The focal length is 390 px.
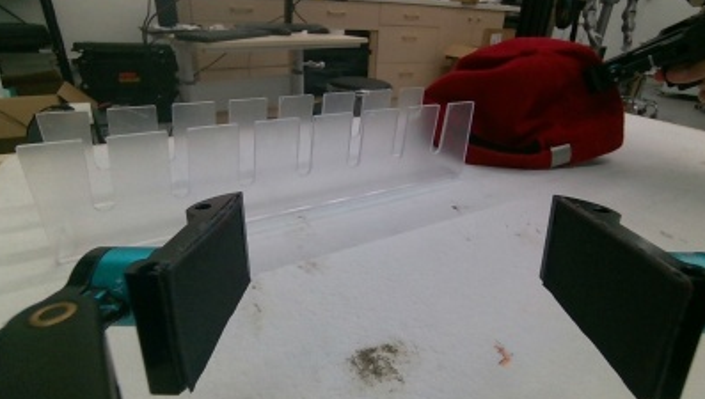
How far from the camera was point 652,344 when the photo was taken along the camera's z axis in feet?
0.224

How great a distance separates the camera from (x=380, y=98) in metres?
0.332

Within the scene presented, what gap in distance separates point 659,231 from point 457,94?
0.685 feet

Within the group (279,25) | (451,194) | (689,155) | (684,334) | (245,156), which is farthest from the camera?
(279,25)

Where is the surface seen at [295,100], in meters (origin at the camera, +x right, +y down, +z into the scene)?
(-0.045, -0.079, 0.307)

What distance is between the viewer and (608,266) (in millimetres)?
80

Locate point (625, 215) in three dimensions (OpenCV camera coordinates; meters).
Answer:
(0.213, 0.012, 0.295)

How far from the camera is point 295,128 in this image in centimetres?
24.8

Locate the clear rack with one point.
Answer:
(247, 153)

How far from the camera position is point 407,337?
0.586ft

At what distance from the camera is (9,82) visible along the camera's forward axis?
82.76 inches

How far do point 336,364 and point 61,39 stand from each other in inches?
115.91

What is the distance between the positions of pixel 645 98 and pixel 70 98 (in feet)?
14.396

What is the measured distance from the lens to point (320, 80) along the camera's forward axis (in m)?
2.168

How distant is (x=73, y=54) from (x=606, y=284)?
316.8 cm

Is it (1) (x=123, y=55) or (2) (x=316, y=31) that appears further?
(1) (x=123, y=55)

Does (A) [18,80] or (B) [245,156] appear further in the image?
(A) [18,80]

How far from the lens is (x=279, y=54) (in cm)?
224.8
